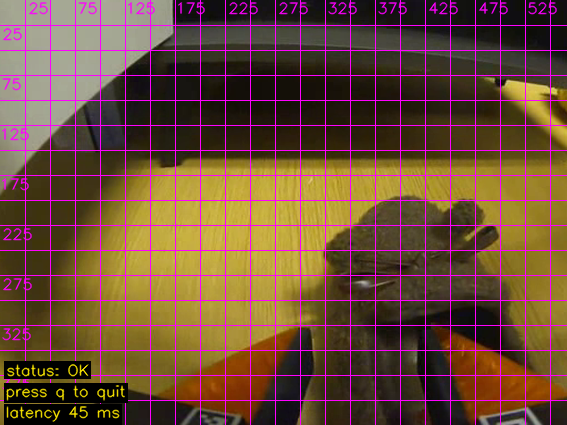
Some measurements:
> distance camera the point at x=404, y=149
It's roughly 13 in from the lens.
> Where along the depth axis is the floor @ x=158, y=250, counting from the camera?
Estimated at 9 in.
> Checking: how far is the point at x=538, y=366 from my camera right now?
It's about 6 in away.
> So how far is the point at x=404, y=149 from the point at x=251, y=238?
Around 7 in, point to point.
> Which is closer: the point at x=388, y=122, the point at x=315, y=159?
Should be the point at x=315, y=159.
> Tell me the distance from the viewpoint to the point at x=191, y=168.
Its depth is about 12 in.
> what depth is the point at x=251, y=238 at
The camera is 10 in from the point at x=251, y=238.
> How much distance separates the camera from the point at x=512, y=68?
The point at x=512, y=68 sits about 8 in away.
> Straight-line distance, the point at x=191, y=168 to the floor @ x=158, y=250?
Approximately 4 in.
